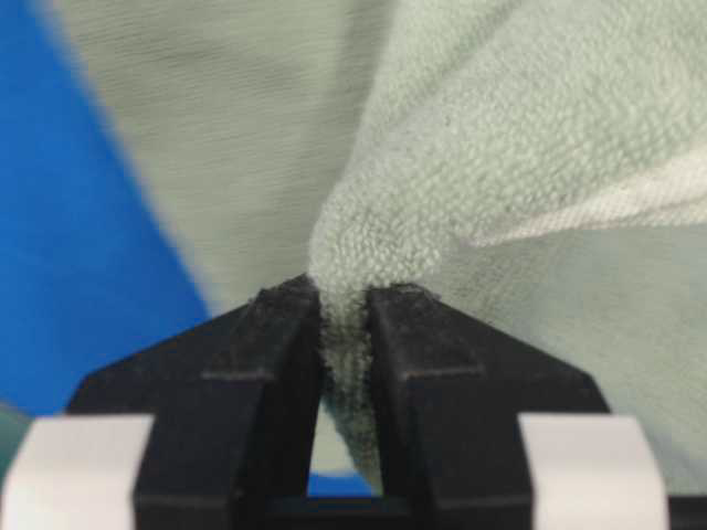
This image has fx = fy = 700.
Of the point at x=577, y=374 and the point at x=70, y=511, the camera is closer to the point at x=70, y=511.
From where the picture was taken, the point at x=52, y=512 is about 0.089 m away.
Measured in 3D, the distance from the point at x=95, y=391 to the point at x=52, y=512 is 0.021 m.
